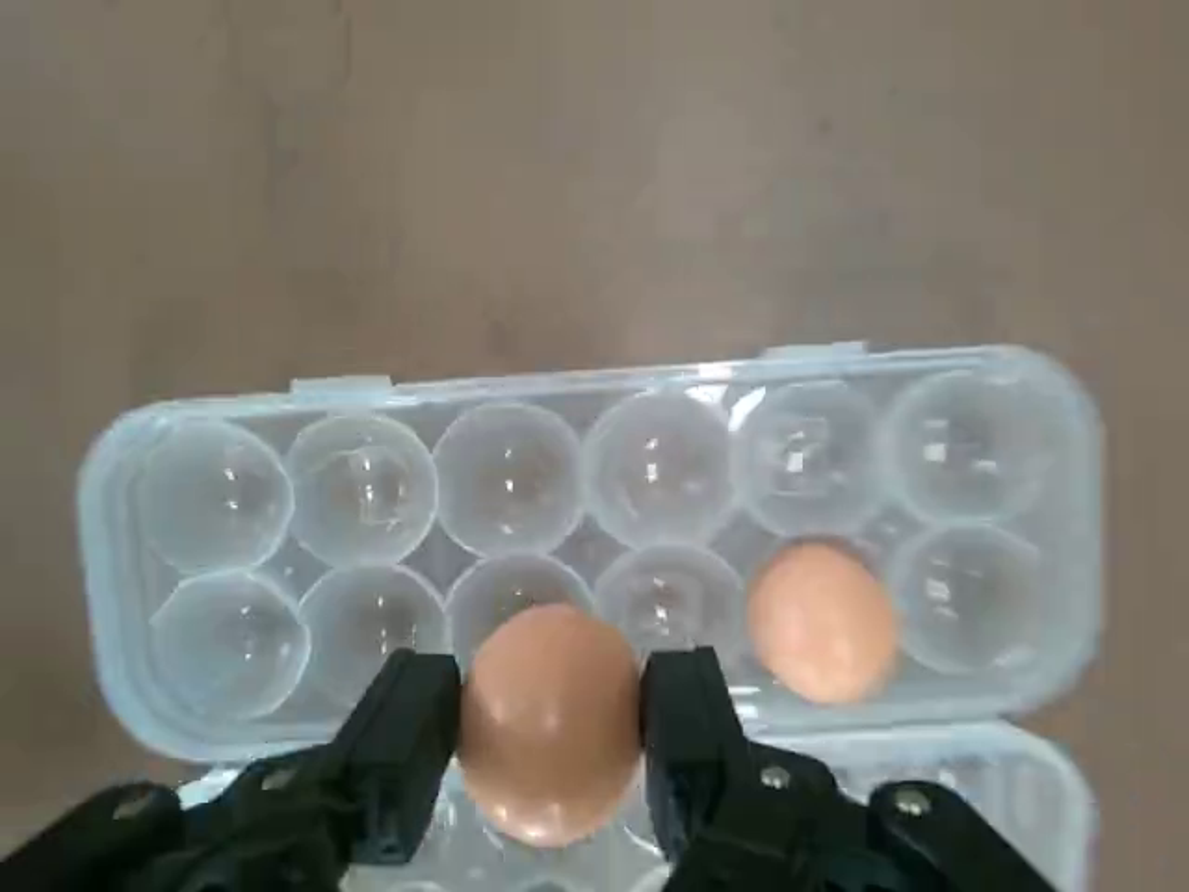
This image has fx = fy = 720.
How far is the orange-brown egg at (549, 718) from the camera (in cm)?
12.8
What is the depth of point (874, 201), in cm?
24.7
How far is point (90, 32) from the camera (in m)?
0.25
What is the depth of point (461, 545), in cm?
23.2
